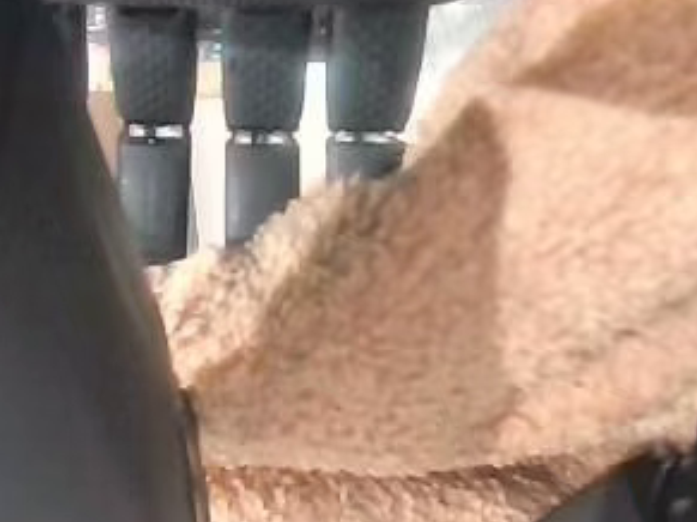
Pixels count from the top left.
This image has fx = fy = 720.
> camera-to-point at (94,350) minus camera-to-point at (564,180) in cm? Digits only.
-4.4
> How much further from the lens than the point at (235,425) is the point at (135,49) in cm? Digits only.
2.6
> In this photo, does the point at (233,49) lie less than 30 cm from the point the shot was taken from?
Yes.
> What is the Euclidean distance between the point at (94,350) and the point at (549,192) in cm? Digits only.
6.8
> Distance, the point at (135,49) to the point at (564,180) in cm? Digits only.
7.6
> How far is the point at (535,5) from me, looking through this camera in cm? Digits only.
11.4
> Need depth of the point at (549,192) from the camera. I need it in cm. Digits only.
10.7
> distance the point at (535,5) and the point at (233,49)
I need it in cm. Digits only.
5.7
